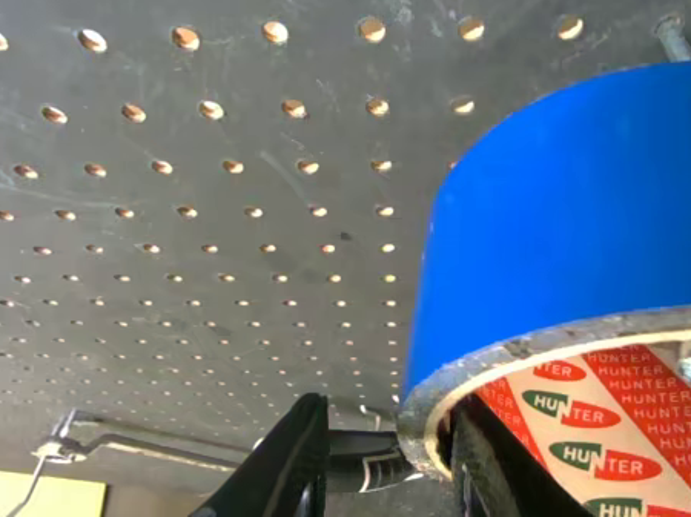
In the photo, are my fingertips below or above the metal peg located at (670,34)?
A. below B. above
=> A
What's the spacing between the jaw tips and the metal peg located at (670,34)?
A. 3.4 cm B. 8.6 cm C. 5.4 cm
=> B
